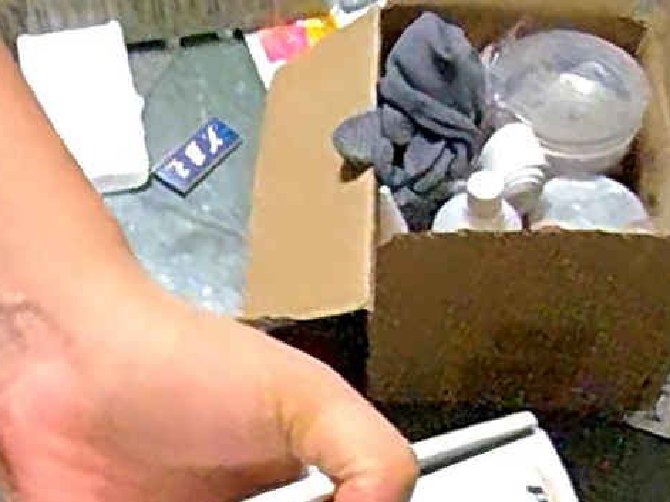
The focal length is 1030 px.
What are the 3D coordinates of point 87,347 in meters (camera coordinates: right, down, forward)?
(-0.060, 0.023, 0.254)

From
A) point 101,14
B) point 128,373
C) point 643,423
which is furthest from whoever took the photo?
point 101,14

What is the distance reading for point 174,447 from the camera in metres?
0.257

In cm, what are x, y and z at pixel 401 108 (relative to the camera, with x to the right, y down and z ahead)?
(3.4, -7.2, 52.5)

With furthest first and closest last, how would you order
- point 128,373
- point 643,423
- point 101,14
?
point 101,14 > point 643,423 > point 128,373

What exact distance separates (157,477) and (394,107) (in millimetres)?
306

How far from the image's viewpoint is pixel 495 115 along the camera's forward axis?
1.752ft

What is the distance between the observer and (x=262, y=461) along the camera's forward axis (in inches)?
10.07

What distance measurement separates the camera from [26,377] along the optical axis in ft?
0.835

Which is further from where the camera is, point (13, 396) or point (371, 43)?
point (371, 43)

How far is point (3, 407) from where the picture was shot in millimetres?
254

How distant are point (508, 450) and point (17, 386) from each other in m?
0.152

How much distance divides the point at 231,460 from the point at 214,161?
382 millimetres

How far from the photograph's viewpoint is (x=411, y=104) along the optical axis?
0.525 m

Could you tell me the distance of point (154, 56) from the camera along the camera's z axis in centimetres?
66.3

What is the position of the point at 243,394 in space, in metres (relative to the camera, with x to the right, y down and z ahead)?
(-0.022, 0.035, 0.253)

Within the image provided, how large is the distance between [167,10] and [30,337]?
0.435m

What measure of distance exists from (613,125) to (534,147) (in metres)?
0.052

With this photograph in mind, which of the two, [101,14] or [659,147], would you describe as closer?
[659,147]

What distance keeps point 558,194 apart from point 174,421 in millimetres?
348

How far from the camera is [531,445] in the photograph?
0.335 metres

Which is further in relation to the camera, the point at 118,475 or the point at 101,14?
the point at 101,14

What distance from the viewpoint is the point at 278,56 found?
0.672m
